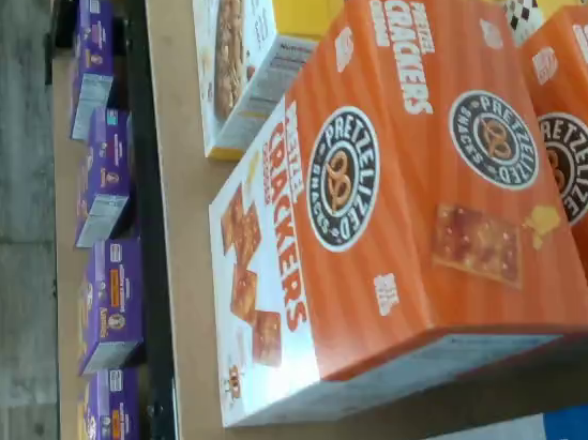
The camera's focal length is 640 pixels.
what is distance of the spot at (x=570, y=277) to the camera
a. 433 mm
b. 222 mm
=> b
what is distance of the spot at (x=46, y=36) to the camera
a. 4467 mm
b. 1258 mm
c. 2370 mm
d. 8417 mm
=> b
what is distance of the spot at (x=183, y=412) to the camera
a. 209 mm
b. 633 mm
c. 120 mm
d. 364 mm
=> d
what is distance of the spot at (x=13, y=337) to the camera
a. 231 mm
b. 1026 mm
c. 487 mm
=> b
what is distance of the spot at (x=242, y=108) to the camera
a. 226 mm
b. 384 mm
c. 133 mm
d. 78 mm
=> b
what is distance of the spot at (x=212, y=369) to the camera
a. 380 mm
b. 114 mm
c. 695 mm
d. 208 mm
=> a
